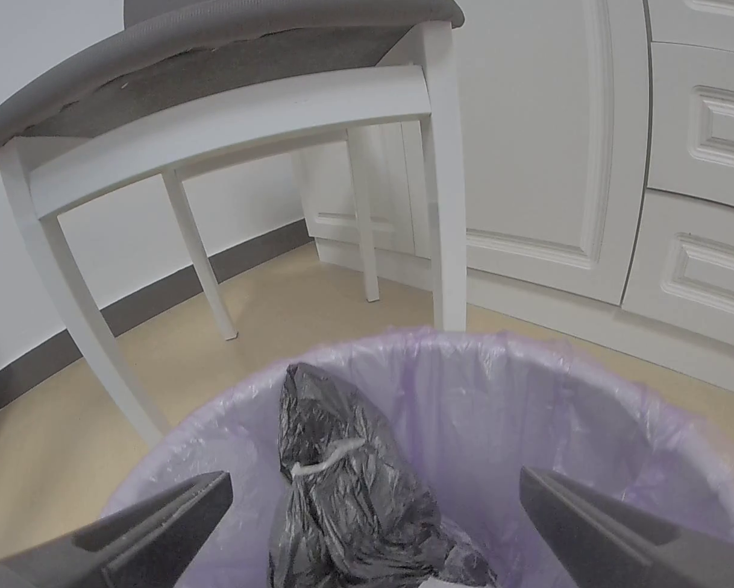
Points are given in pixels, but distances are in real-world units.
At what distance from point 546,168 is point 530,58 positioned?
15.8 cm

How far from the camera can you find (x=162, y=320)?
80.6cm

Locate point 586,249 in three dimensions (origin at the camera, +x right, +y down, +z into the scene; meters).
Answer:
(0.325, -0.070, 0.407)

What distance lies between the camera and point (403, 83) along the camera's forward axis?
0.672 feet

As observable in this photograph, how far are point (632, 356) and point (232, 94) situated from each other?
0.614m

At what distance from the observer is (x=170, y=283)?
2.793 feet

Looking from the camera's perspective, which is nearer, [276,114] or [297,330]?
[276,114]

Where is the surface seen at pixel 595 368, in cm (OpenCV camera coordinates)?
(9.6, 3.0, 11.1)

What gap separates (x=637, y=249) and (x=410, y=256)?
0.443 meters

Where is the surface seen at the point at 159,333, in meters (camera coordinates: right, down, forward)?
(-0.548, 0.097, 0.731)

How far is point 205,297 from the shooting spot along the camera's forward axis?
89.7 centimetres

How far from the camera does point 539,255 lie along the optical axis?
470mm

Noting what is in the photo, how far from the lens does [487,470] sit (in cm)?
13.7

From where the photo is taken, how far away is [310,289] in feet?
2.681

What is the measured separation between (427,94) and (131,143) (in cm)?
21.1

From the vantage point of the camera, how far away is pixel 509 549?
0.423ft

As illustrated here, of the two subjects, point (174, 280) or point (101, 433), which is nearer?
point (101, 433)

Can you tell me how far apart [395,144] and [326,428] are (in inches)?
22.35

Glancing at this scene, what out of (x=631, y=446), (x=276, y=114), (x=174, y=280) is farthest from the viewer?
(x=174, y=280)

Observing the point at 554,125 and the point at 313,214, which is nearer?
the point at 554,125

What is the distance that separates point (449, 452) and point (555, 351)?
0.243 ft

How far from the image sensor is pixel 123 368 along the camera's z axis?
245mm

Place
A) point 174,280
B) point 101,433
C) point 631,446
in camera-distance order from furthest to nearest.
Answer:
point 174,280, point 101,433, point 631,446
